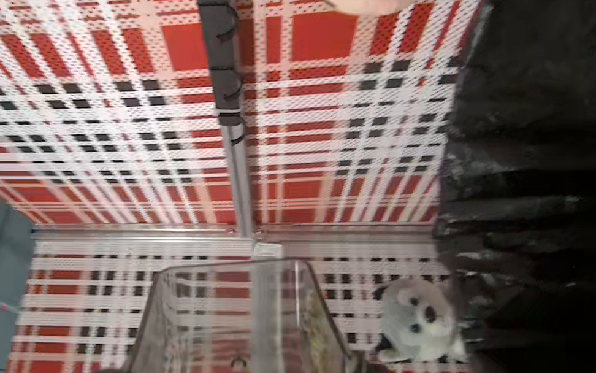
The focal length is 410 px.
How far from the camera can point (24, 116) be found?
54.0 centimetres

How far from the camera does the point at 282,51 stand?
1.564ft

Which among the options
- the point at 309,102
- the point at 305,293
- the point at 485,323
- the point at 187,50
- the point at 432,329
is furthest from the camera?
the point at 432,329

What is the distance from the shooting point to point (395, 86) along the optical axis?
55.5cm

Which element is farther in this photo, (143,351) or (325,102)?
(325,102)

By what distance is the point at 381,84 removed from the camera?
549 millimetres

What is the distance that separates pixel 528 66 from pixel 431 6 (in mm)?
239

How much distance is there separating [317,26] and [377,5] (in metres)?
0.198

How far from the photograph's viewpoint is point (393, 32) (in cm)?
47.7

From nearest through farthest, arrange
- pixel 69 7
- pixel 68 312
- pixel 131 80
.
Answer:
1. pixel 69 7
2. pixel 131 80
3. pixel 68 312

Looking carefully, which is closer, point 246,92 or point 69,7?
point 69,7

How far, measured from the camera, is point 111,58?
17.92 inches

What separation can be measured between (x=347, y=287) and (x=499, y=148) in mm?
685

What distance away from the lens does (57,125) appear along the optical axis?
1.851 feet

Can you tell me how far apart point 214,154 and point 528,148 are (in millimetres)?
480

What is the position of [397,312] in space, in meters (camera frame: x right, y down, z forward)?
(0.148, 0.180, 0.682)

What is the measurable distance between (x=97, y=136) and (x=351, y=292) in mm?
588

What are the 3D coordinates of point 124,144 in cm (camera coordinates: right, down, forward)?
(-27.8, -6.3, 61.8)

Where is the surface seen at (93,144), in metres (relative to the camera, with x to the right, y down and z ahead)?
(-0.328, -0.063, 0.614)

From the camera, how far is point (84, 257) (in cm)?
91.0

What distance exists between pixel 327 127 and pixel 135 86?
279 millimetres

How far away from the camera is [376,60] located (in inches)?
20.07

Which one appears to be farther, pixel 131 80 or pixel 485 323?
pixel 131 80
